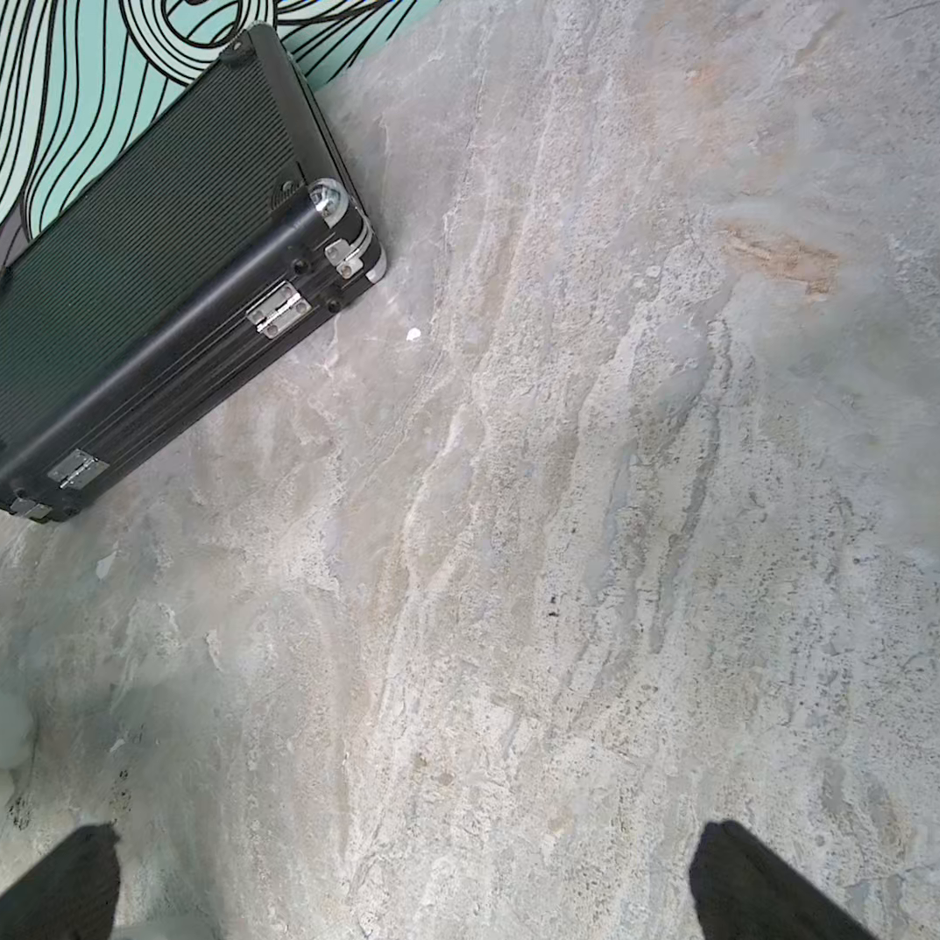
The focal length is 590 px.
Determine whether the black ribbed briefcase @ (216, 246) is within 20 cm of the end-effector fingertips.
No
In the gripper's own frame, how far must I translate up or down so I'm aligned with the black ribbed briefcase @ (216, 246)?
6.8 cm up
